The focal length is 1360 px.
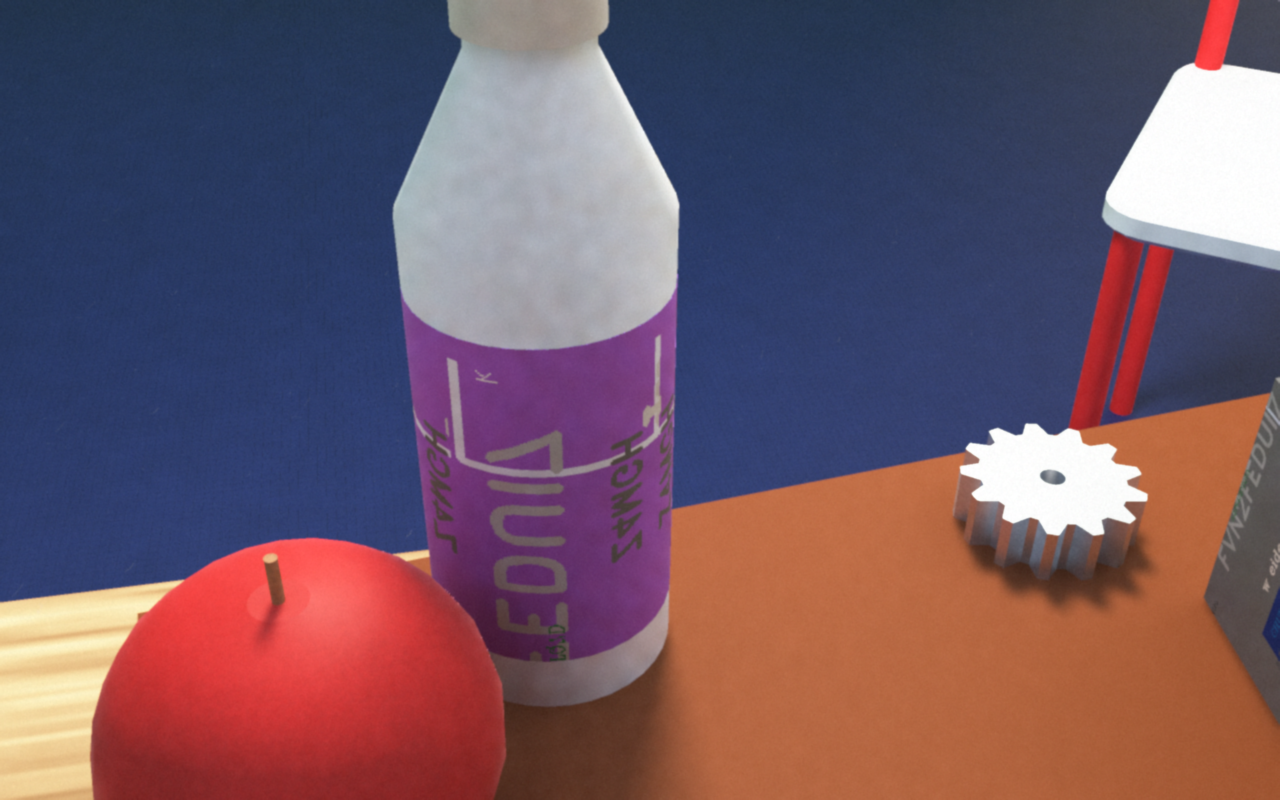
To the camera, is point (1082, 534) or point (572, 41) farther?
point (1082, 534)

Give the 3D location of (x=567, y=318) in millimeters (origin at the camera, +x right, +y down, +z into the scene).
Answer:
(-14, -16, 261)

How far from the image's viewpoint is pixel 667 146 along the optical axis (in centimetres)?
241.2

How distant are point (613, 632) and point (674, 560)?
5.4 centimetres

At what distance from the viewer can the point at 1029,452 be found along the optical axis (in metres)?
0.38

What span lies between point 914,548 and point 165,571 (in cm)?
127.3

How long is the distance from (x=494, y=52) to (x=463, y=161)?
0.02m

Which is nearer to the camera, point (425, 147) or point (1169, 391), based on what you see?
point (425, 147)

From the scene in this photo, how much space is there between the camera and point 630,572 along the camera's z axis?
12.10 inches

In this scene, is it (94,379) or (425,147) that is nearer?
(425,147)

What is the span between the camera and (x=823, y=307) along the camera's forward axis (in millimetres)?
1957

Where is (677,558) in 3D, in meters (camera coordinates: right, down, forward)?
(0.010, 0.043, 0.365)

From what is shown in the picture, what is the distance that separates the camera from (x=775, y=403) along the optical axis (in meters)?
1.76

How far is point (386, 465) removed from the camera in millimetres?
1644

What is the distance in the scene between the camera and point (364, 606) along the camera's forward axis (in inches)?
9.76

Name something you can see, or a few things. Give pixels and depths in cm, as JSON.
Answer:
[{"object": "bottle", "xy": [543, 350], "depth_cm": 26.5}]

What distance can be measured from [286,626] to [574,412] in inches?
2.78

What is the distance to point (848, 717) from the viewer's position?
319mm
